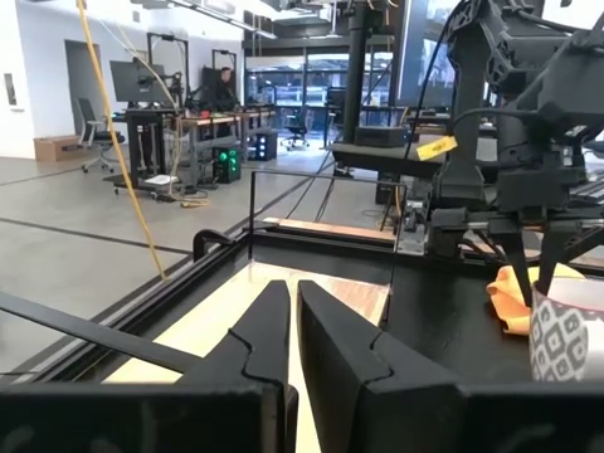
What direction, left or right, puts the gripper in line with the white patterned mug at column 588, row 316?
I'd say right.
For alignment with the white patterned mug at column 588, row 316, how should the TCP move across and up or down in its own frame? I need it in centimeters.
It's 26.7 centimeters right and 12.7 centimeters down.
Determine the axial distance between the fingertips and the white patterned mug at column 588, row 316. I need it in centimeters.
Something like 19.6 centimeters.
